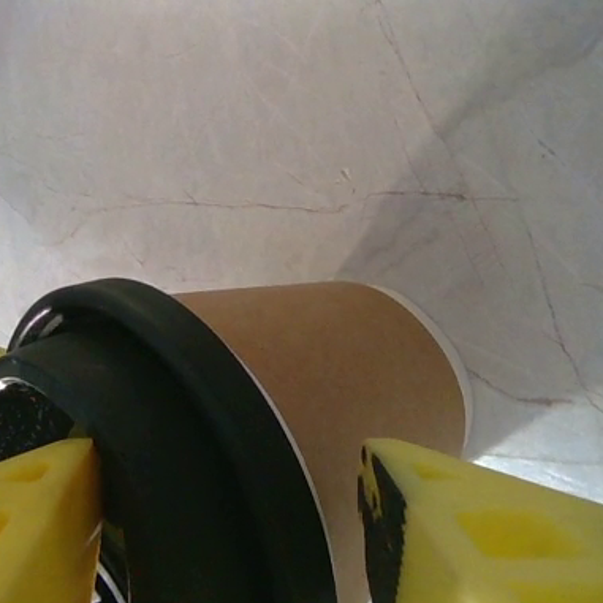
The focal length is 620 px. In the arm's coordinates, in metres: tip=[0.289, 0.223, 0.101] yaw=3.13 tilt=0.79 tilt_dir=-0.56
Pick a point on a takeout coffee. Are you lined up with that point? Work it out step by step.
Takeout coffee: pixel (342, 377)
Where the gripper would land if it went straight down: (232, 470)
Error right in the image ~ -0.003 m
Error up in the image ~ 0.004 m
Image right, in the arm's axes = (cos(yaw), sin(yaw)) = (cos(3.13), sin(3.13)) = (-1.000, 0.012)
Image up, in the arm's axes = (-sin(yaw), cos(yaw)) = (-0.012, -1.000)
Move = error right * image right + error up * image up = -0.003 * (-1.000, 0.012) + 0.004 * (-0.012, -1.000) = (0.003, -0.004) m
New position = tip + move = (0.289, 0.223) + (0.003, -0.004) = (0.292, 0.219) m
Distance to move = sqrt(0.003**2 + (-0.004)**2) = 0.005 m
Lined up (within 0.02 m)? 0.005 < 0.02, so yes
